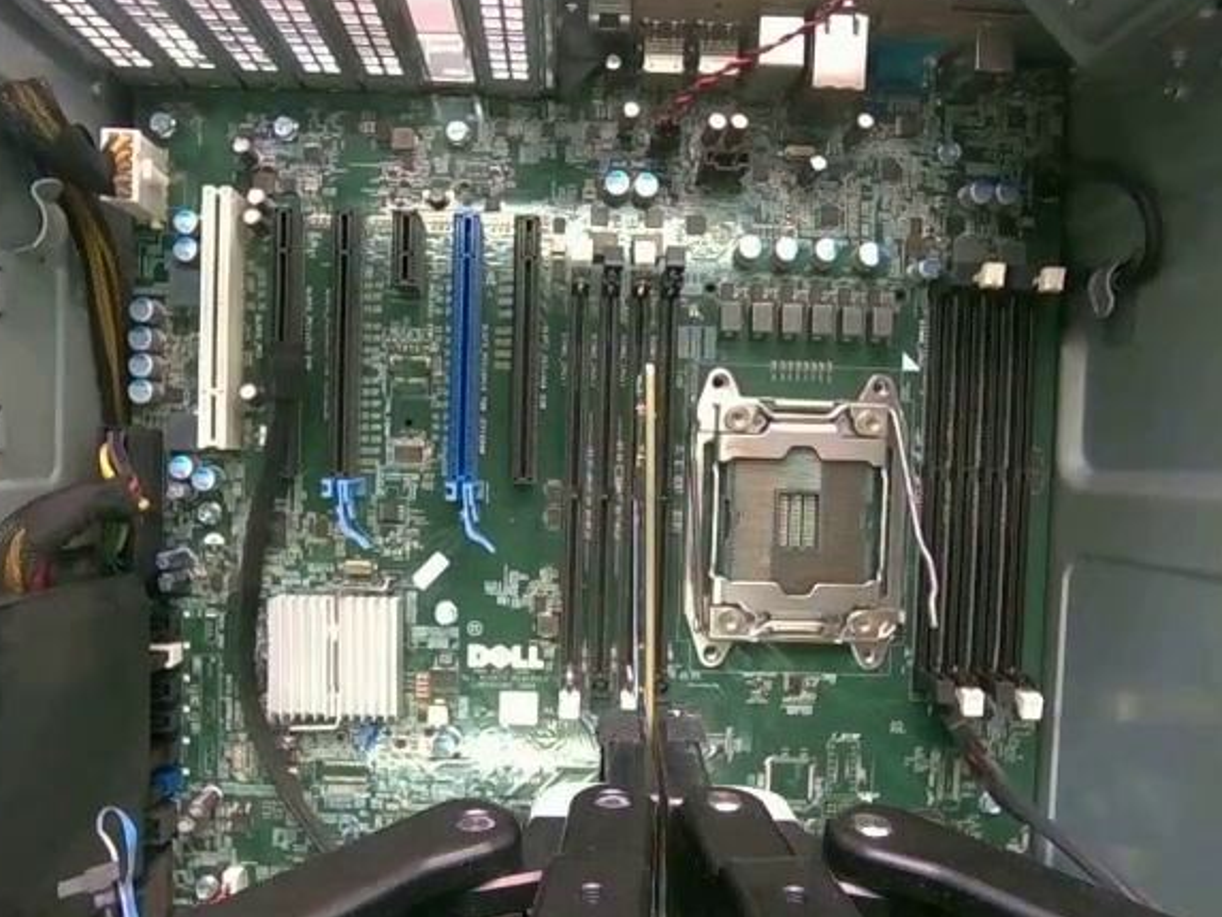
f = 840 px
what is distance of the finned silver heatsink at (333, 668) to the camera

285 millimetres

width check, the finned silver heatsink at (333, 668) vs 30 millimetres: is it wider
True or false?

True

